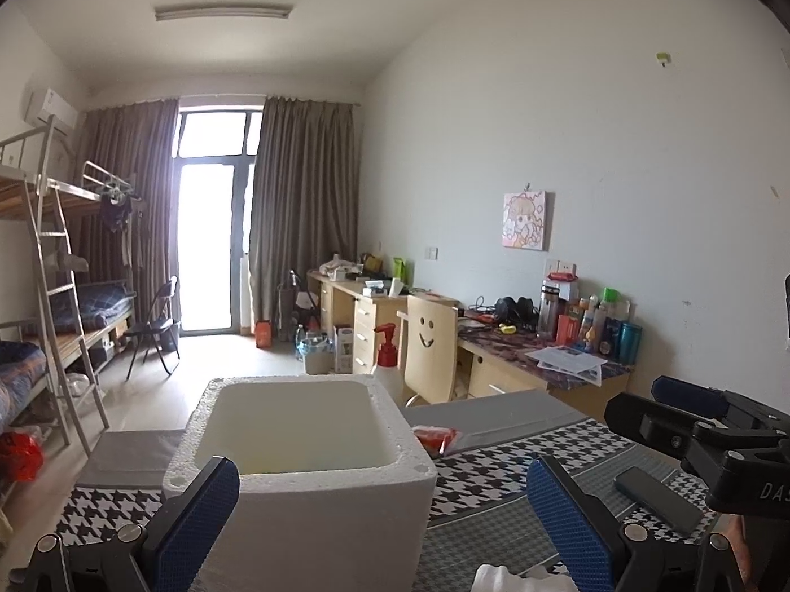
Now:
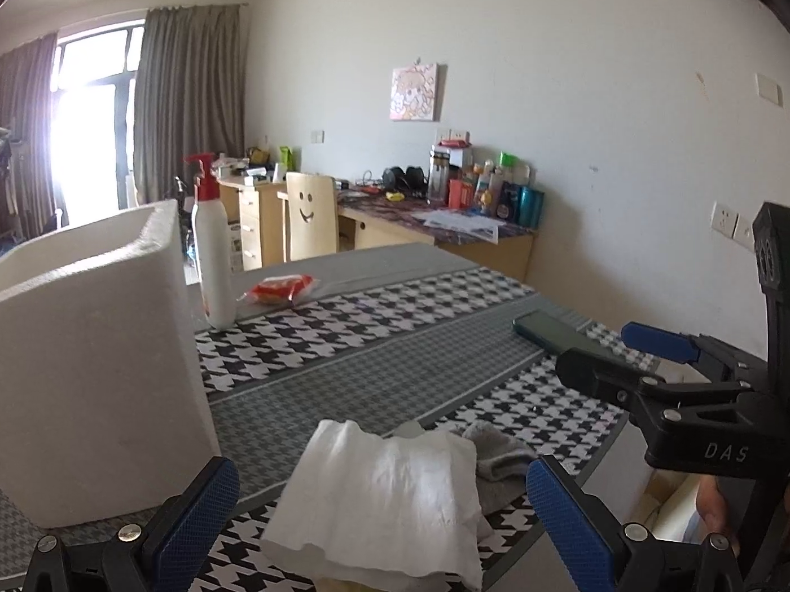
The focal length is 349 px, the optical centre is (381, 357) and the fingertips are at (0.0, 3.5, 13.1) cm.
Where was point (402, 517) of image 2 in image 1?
out of view
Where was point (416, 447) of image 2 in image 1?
[545, 586]
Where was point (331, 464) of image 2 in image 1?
out of view
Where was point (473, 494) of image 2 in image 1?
out of view
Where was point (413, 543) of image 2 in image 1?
out of view
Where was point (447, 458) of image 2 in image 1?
out of view
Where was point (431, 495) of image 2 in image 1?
out of view
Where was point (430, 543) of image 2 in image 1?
out of view
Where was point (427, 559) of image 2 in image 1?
out of view
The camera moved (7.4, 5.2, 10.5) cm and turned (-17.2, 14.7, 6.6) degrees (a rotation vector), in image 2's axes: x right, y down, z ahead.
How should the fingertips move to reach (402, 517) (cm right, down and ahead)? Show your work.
Same point in image 1: out of view, so can't triangulate
Depth ≈ 16.0 cm
Right of the camera ≈ 1.0 cm
Down from the camera ≈ 8.0 cm
Offset = (right, down, depth) - fingertips = (1.0, 8.0, 16.0) - (0.0, 3.5, 13.1) = (1.0, 4.5, 2.9) cm
Between the fingers? no
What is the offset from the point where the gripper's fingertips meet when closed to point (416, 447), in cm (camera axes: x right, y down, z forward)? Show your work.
Same point in image 1: (545, 586)
Lens distortion: too large to triangulate
Depth ≈ 22.1 cm
Right of the camera ≈ 2.3 cm
Down from the camera ≈ 5.9 cm
Offset = (right, down, depth) - fingertips = (2.3, 5.9, 22.1) - (0.0, 3.5, 13.1) = (2.3, 2.4, 9.0) cm
Between the fingers? no
